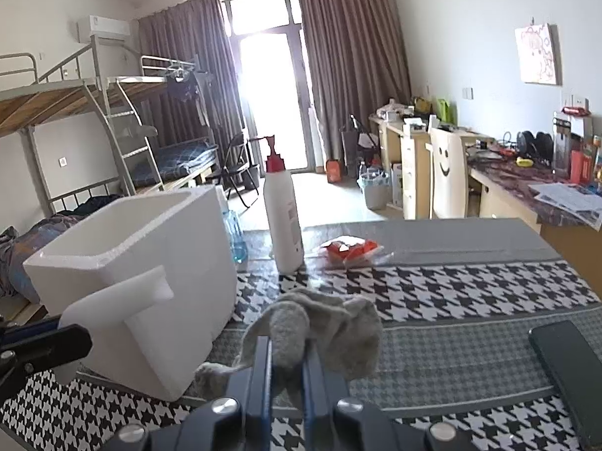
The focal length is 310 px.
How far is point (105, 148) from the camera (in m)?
2.785
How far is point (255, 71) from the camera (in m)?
3.302
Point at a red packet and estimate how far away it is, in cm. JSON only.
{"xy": [352, 249], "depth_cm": 43.4}
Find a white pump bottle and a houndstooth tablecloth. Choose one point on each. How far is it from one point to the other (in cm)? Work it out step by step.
White pump bottle: at (283, 214), depth ≈ 40.7 cm
Houndstooth tablecloth: at (459, 279), depth ≈ 37.1 cm
Gap across the image ≈ 25.7 cm
Depth gap = 40.7 - 37.1 = 3.6 cm
Total distance = √(gap across the image² + depth gap²) = √(25.7² + 3.6²) = 26.0 cm
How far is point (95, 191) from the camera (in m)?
2.372
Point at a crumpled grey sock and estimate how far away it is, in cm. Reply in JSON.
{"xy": [325, 328], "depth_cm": 12.1}
